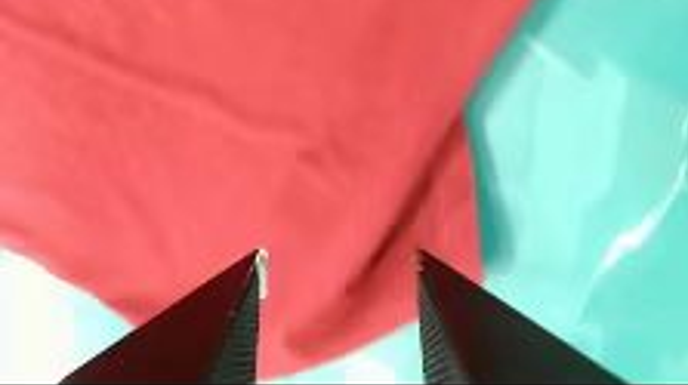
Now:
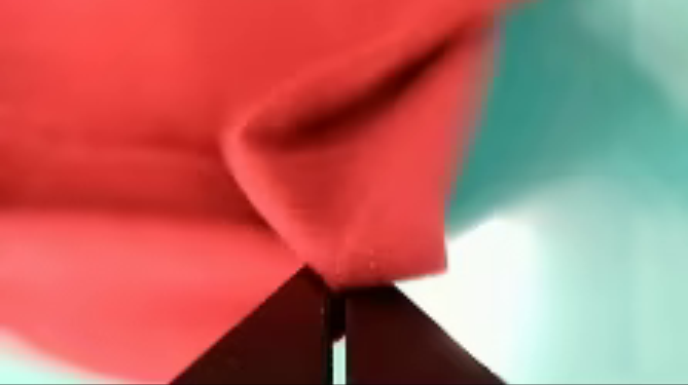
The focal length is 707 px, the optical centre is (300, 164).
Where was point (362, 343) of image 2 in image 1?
on the gripper
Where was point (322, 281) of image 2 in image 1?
on the gripper
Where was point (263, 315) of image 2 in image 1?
on the gripper
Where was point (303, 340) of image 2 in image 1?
on the gripper
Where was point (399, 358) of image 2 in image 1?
on the gripper
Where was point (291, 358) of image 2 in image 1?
on the gripper
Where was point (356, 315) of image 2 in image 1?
on the gripper
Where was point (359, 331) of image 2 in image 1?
on the gripper
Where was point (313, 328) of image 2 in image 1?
on the gripper
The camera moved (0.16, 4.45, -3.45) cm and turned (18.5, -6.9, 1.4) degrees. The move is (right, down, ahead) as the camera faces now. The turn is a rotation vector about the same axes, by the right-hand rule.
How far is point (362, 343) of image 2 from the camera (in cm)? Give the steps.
Same point in image 1: it moves with the camera, so can't triangulate
Depth by eye ≈ 12.0 cm
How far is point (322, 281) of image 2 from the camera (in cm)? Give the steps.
Same point in image 1: it moves with the camera, so can't triangulate
Depth by eye ≈ 14.6 cm
